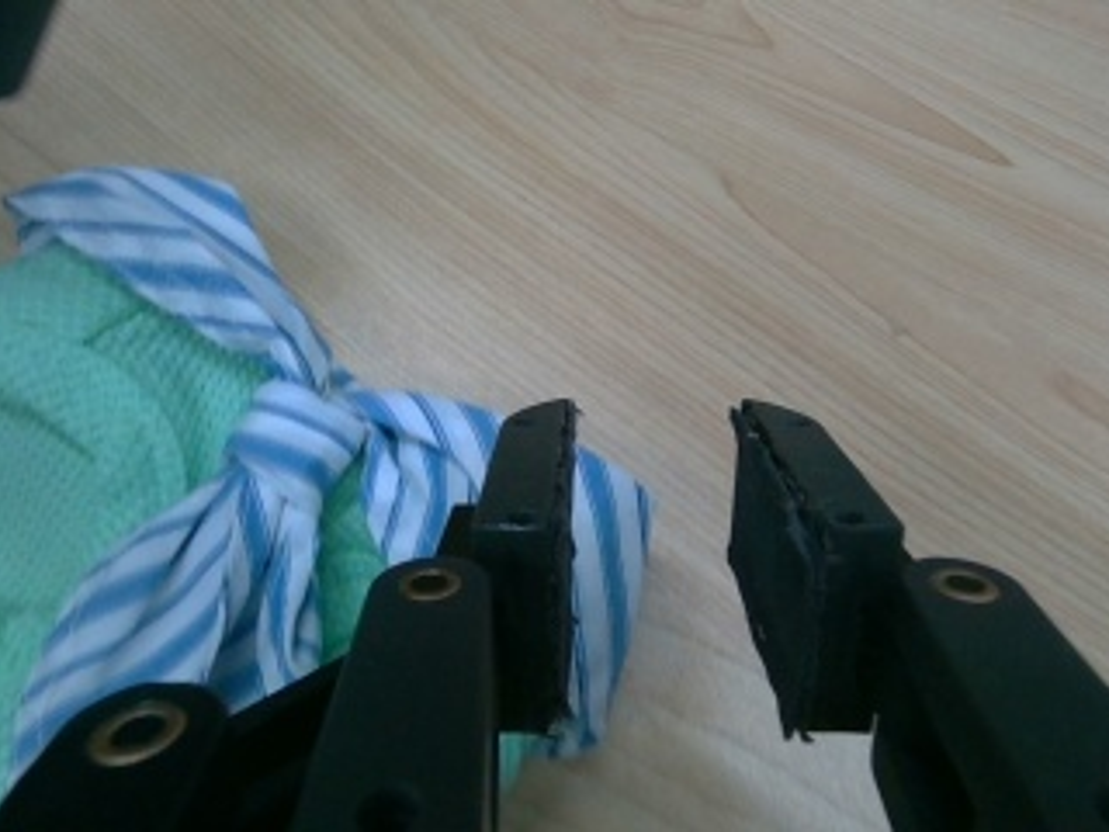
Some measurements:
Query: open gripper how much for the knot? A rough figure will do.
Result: Roughly 0.02 m.
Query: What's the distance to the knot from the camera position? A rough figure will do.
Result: Roughly 0.14 m.
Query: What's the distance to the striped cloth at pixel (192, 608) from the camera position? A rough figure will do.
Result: Roughly 0.11 m.
